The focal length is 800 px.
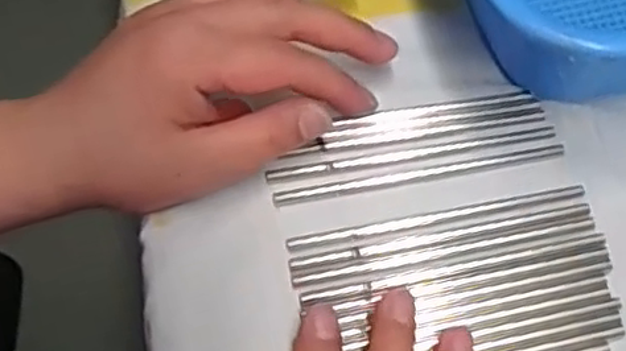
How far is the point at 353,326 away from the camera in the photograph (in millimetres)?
297

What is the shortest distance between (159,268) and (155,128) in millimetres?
56

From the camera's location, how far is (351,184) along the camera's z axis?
323 mm

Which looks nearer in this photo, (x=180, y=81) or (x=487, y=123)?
(x=180, y=81)

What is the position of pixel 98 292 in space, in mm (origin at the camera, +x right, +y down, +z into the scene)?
(-146, 80, 578)

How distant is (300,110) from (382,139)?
40 millimetres

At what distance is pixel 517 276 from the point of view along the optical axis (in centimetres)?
30.2

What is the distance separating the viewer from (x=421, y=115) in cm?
33.1

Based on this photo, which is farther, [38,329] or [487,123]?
[38,329]

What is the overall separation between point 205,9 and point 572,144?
0.158 m

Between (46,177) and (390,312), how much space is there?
13.5 centimetres

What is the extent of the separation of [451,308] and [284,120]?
95 millimetres

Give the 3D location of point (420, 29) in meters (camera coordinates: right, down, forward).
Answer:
(0.048, -0.065, 0.347)

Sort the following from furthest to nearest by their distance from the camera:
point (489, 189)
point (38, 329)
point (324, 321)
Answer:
point (38, 329) > point (489, 189) > point (324, 321)

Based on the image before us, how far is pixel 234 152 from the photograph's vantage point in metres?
0.307

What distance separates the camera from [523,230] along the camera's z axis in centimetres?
30.9

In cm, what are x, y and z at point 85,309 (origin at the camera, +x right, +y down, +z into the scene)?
(-15.5, 9.2, 58.0)

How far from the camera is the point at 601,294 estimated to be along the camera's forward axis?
0.976 feet

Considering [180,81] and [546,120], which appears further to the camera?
[546,120]

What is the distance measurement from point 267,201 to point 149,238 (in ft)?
0.154

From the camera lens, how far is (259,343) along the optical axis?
11.67 inches

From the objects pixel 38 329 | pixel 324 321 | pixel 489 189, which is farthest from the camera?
pixel 38 329

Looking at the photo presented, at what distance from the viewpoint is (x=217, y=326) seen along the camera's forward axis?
0.990 ft
